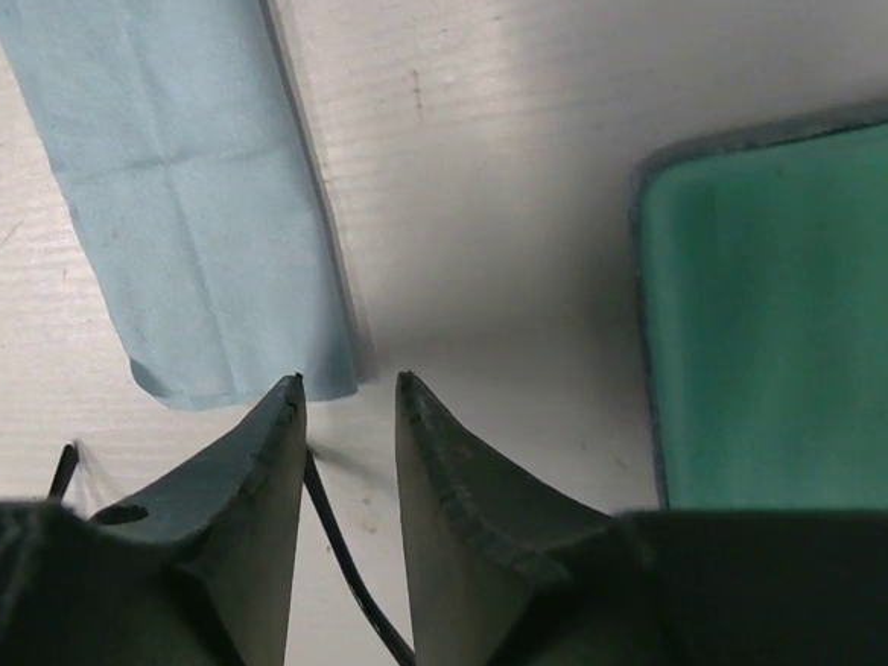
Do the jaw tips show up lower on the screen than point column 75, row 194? yes
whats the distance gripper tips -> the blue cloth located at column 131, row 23 about 9.7 cm
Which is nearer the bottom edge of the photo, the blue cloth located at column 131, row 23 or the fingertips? the fingertips
